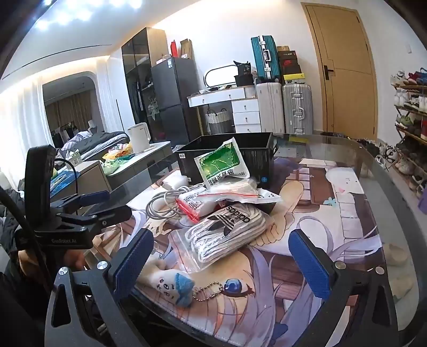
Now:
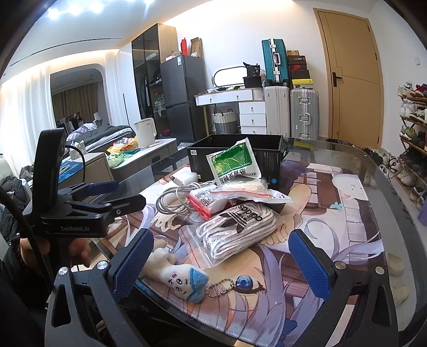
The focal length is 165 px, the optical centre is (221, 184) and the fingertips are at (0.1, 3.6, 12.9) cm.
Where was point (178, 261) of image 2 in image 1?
[168, 266]
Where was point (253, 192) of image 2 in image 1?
[240, 193]
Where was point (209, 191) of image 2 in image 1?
[197, 194]
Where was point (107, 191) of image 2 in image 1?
[99, 200]
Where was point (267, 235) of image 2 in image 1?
[256, 236]
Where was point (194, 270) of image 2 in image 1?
[180, 275]
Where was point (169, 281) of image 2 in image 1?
[157, 286]
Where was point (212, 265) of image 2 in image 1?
[199, 269]
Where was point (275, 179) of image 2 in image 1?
[265, 177]
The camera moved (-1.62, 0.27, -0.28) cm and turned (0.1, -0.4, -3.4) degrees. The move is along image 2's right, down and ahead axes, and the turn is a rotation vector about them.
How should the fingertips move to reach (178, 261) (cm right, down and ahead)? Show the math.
Same point in image 1: (168, 266)
Lens distortion: too large to triangulate
Estimated depth ≈ 17.0 cm
Right of the camera ≈ -5.0 cm
Down from the camera ≈ 8.9 cm
From the fingertips = (right, down, depth) − fingertips = (-5.0, 8.9, 17.0) − (0.1, 3.6, 12.9) = (-5.1, 5.3, 4.1) cm
Between the fingers? no
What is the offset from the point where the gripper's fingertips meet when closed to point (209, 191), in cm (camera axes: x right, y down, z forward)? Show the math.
Same point in image 1: (197, 194)
Lens distortion: too large to triangulate
Estimated depth ≈ 24.9 cm
Right of the camera = (x − centre x) × depth / focal length = (209 − 221) × 24.9 / 165 = -1.8 cm
Down from the camera = (y − centre y) × depth / focal length = (191 − 184) × 24.9 / 165 = 1.1 cm
From the fingertips = (right, down, depth) − fingertips = (-1.8, 1.1, 24.9) − (0.1, 3.6, 12.9) = (-1.9, -2.5, 12.0) cm
Between the fingers? no
